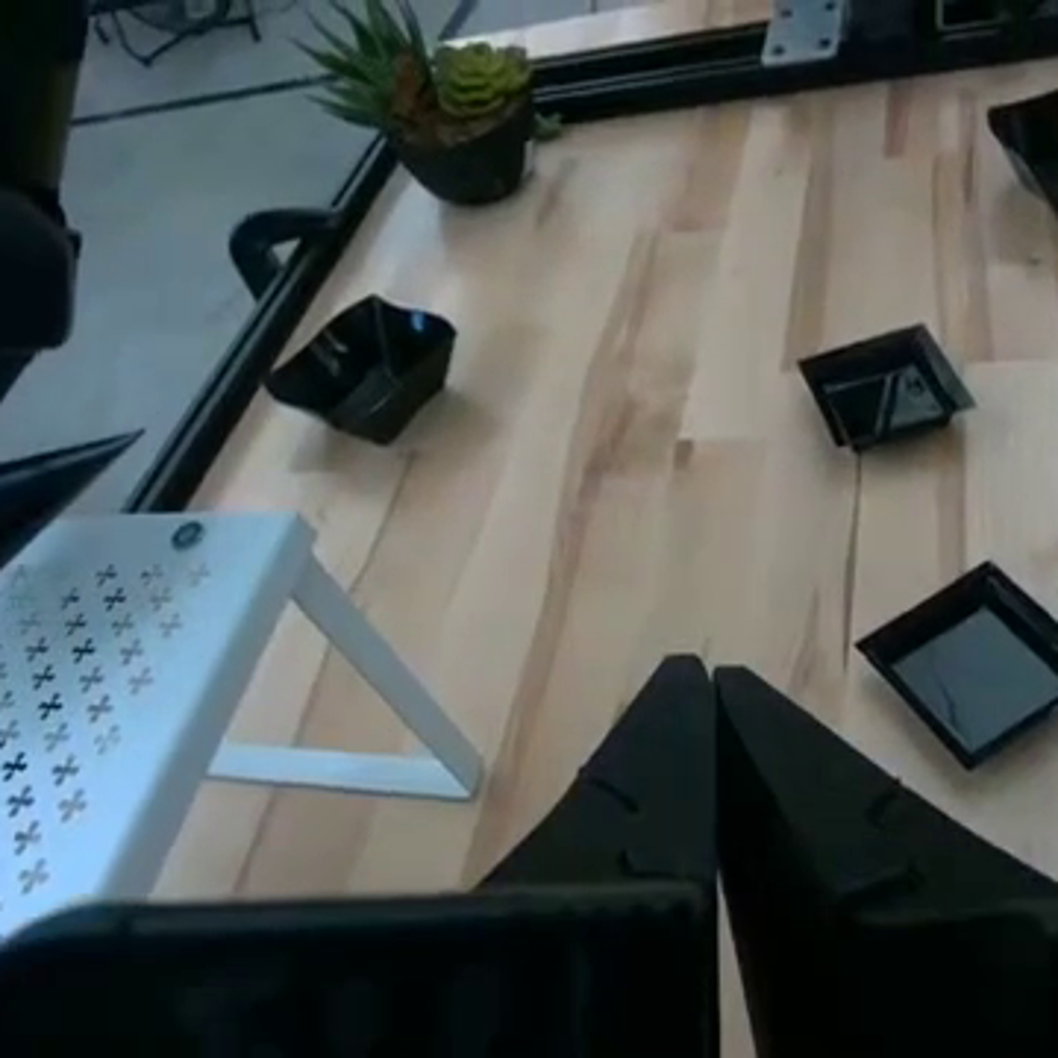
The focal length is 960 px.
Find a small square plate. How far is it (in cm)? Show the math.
Pixel: (974, 656)
Opposite edges: (911, 708), (1048, 616)
Size in pixels = sqrt((1048 - 911)^2 + (708 - 616)^2) = 165 px
Physical size ≈ 6.0 cm
Distance = focal length * physical size / size in pixels = 960 * 6.0 / 165 = 34.9 cm
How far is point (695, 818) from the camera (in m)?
0.07
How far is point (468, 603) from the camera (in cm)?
42.6
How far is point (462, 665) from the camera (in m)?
0.41
